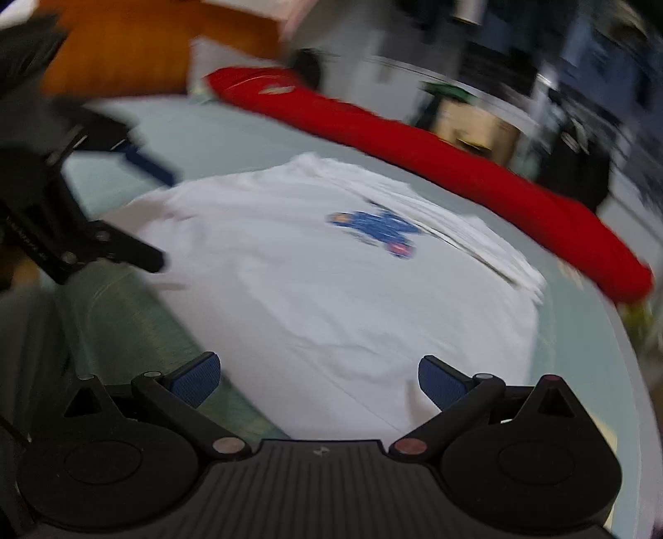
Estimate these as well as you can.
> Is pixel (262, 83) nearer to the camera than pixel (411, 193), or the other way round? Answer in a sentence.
Out of pixel (411, 193) and pixel (262, 83), closest to the camera is pixel (411, 193).
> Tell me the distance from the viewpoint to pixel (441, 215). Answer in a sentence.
The estimated depth of pixel (441, 215) from the camera is 50 cm.
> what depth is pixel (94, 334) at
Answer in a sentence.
Pixel (94, 334) lies at roughly 17 cm from the camera.
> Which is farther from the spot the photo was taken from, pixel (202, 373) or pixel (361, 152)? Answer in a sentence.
Between pixel (202, 373) and pixel (361, 152), the one lying at greater depth is pixel (361, 152).
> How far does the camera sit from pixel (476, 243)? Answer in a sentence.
The camera is separated from pixel (476, 243) by 43 cm.
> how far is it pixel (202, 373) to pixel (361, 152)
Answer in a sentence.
A straight line from pixel (202, 373) to pixel (361, 152) would be 89 cm long.
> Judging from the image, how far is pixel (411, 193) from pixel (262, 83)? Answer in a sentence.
Pixel (262, 83) lies at a distance from pixel (411, 193) of about 93 cm.
